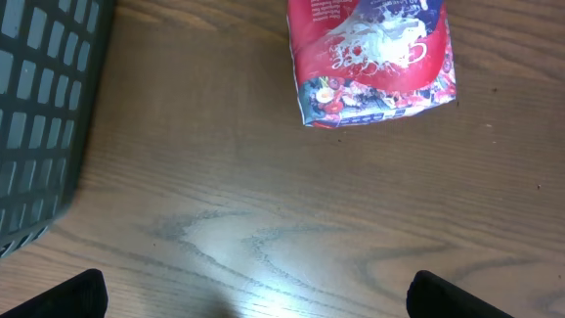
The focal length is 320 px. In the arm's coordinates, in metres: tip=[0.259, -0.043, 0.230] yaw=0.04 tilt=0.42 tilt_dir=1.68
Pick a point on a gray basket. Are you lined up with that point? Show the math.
Gray basket: pixel (22, 47)
Where the gripper would land: (260, 200)
Gap right in the image ≈ -0.160 m
Gap up in the image ≈ 0.114 m
Image right, in the arm's axes = (cos(yaw), sin(yaw)) = (cos(0.04), sin(0.04)) = (0.999, 0.040)
Image up, in the arm's axes = (-sin(yaw), cos(yaw)) = (-0.040, 0.999)
Move = gap right × image right + gap up × image up = -0.160 × (0.999, 0.040) + 0.114 × (-0.040, 0.999) = (-0.164, 0.107) m
Target = tip + move = (0.259, -0.043) + (-0.164, 0.107) = (0.095, 0.064) m
Distance to move = √((-0.164)² + 0.107²) = 0.196 m
Lined up (within 0.02 m)? 0.196 ≥ 0.02, so no
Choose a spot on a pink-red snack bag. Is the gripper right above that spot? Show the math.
Pink-red snack bag: pixel (372, 47)
Where the gripper would land: (260, 200)
Gap right in the image ≈ 0.092 m
Gap up in the image ≈ 0.135 m
Image right, in the arm's axes = (cos(yaw), sin(yaw)) = (cos(0.04), sin(0.04)) = (0.999, 0.040)
Image up, in the arm's axes = (-sin(yaw), cos(yaw)) = (-0.040, 0.999)
Move = gap right × image right + gap up × image up = 0.092 × (0.999, 0.040) + 0.135 × (-0.040, 0.999) = (0.087, 0.139) m
Target = tip + move = (0.259, -0.043) + (0.087, 0.139) = (0.346, 0.096) m
Distance to move = √(0.087² + 0.139²) = 0.164 m
Lined up (within 0.02 m)? 0.164 ≥ 0.02, so no
